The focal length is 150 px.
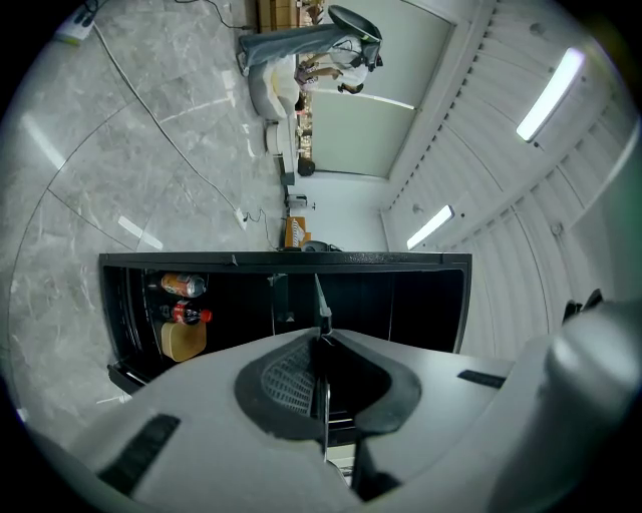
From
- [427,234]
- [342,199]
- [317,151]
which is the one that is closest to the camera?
[427,234]

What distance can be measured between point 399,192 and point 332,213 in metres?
1.804

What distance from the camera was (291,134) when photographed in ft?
7.164

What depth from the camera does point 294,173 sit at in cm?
296.5

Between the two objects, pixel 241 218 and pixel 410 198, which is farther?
pixel 410 198

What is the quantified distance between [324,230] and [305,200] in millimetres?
874

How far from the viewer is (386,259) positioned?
0.244m

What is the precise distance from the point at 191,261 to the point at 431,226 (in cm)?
264.3

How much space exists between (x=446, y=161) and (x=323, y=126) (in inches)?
87.96

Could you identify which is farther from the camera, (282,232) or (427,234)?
(282,232)

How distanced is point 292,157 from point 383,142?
1.853 m

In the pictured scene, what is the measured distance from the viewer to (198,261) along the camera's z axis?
0.725 feet

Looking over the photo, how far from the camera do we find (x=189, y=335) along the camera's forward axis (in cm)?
36.2

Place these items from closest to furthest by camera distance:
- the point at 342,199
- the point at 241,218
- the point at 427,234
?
the point at 241,218, the point at 427,234, the point at 342,199

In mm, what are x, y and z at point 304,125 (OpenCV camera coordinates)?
(-295, -2373, 2253)

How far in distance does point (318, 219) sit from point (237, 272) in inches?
144.43

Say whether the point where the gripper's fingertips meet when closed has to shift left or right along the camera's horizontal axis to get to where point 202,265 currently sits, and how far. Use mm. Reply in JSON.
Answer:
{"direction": "left", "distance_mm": 209}

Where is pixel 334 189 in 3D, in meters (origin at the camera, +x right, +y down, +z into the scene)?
(0.334, -1.603, 3.492)

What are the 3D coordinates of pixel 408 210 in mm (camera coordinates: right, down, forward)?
(1995, -1023, 3090)

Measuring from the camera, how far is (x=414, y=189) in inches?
110.60

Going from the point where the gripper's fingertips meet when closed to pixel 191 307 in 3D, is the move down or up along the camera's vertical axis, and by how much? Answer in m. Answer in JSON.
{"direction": "down", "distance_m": 0.073}

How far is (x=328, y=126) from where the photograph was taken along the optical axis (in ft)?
7.465

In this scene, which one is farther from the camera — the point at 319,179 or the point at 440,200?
the point at 319,179

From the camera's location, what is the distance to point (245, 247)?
4.644 feet

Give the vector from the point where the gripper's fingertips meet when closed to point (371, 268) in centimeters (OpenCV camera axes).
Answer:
(7.5, -3.4, 12.9)

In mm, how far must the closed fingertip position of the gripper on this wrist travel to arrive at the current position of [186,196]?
960

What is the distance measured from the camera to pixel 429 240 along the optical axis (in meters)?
2.432
